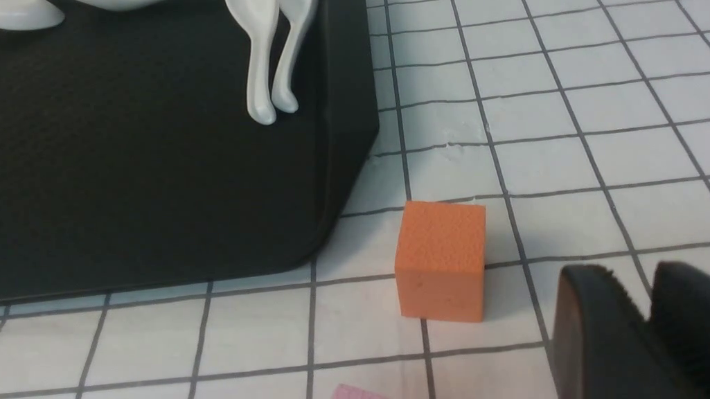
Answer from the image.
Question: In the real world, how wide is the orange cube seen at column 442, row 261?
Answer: Around 3.2 cm across.

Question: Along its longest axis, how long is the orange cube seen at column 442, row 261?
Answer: around 4.7 cm

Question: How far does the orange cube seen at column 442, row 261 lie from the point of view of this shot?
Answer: It's 22.8 cm away.

